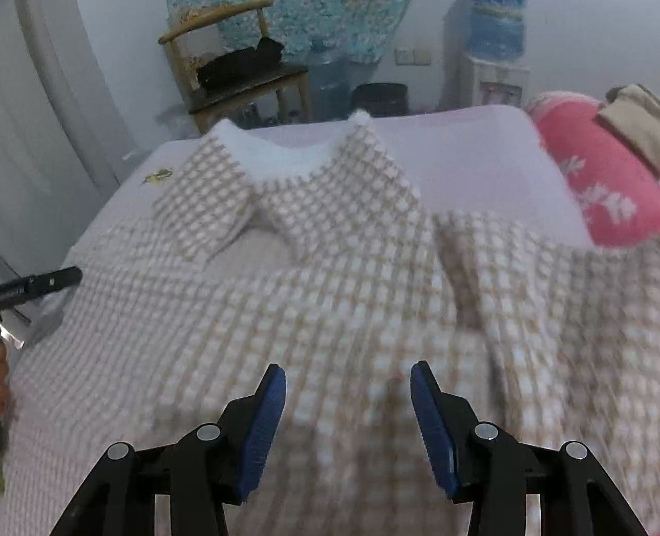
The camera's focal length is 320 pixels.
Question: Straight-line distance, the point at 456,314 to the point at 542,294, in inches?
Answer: 1.8

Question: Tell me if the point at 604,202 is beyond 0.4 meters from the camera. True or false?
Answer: false

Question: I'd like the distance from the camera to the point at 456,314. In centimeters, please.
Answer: 14.1

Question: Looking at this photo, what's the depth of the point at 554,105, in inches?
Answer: 10.0

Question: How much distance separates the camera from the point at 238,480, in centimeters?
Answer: 5.9

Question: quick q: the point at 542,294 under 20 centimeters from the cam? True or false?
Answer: true

